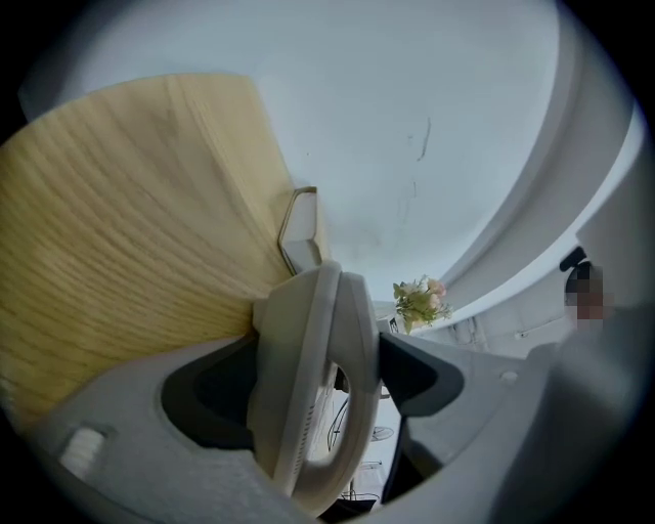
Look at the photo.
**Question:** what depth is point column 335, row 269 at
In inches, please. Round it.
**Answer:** about 4 inches

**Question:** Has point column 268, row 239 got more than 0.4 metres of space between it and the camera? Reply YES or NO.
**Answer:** NO

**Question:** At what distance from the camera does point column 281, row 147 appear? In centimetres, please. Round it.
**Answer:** about 21 centimetres

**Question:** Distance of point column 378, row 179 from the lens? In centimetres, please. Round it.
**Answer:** about 27 centimetres

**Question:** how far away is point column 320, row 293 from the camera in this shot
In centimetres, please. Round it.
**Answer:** about 8 centimetres

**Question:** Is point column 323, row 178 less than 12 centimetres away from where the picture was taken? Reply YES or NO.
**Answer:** NO

